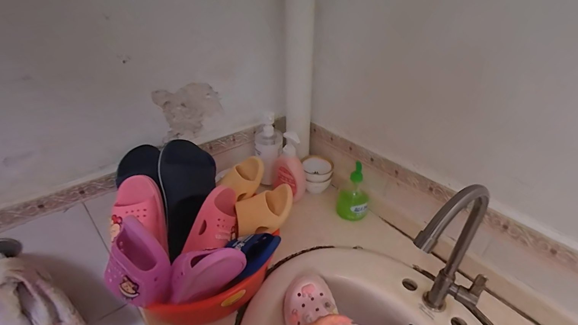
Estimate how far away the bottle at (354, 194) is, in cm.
75.2
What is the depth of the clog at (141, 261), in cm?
44.2
